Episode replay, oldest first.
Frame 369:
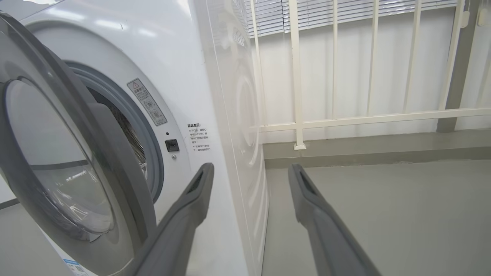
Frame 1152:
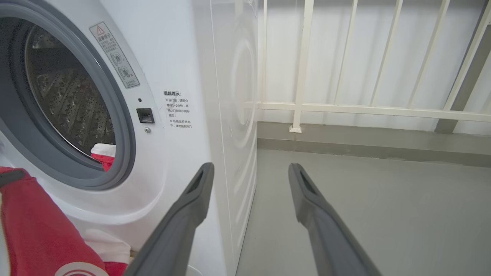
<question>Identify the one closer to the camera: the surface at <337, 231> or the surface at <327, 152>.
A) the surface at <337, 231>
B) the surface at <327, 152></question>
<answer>A)</answer>
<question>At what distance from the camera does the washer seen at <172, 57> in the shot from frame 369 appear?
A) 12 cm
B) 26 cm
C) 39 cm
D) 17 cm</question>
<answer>B)</answer>
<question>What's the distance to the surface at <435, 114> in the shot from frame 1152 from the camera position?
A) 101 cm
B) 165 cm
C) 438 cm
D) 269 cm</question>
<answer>A)</answer>
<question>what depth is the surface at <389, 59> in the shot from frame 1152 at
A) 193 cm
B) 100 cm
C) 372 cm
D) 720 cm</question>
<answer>B)</answer>
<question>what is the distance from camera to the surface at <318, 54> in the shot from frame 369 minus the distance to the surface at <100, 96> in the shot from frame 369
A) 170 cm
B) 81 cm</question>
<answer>B)</answer>
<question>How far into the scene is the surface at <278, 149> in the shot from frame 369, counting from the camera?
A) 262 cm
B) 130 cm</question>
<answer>B)</answer>
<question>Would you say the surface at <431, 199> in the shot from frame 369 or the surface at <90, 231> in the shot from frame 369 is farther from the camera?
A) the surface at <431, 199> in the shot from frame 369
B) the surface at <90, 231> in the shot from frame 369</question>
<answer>A)</answer>
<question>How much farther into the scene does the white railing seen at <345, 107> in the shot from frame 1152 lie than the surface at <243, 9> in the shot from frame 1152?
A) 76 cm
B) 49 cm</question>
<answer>A)</answer>
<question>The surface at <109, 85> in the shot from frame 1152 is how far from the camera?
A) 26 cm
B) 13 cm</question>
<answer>A)</answer>
